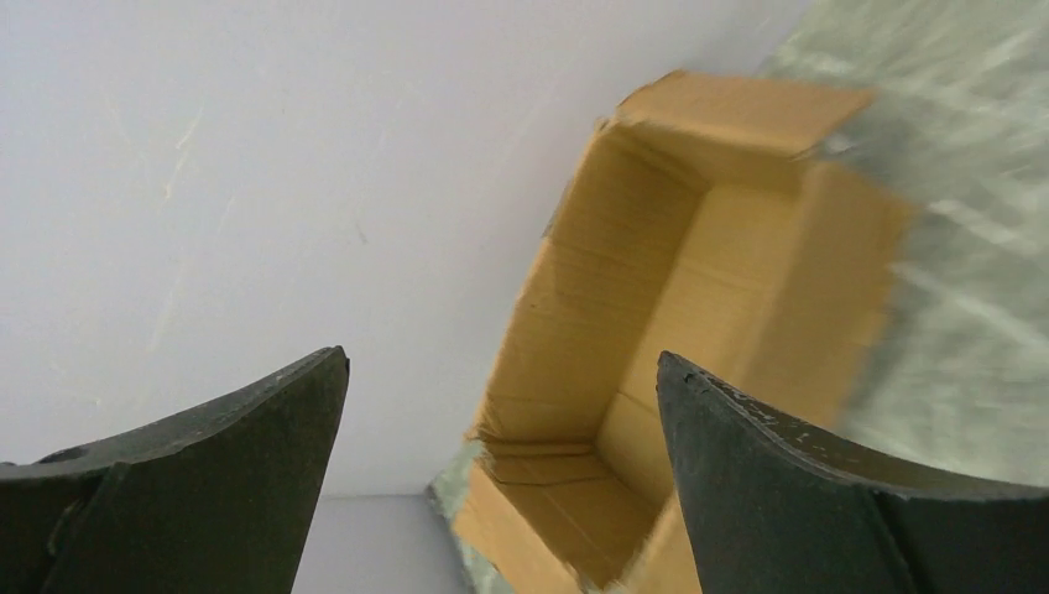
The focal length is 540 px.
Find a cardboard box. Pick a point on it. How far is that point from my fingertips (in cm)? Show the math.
Where the fingertips would meet: pixel (501, 363), depth ≈ 14.9 cm
Cardboard box: pixel (719, 248), depth ≈ 39.9 cm
Ahead = object depth - fingertip depth = 39.9 - 14.9 = 25.0 cm
Right of the fingertips ≈ 15.3 cm
Down from the fingertips ≈ -5.7 cm
Distance = sqrt(ahead^2 + right^2 + down^2) = sqrt(25.0^2 + 15.3^2 + (-5.7)^2) = 29.9 cm
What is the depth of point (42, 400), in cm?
33.9
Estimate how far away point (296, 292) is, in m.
0.37
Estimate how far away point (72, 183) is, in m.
0.27
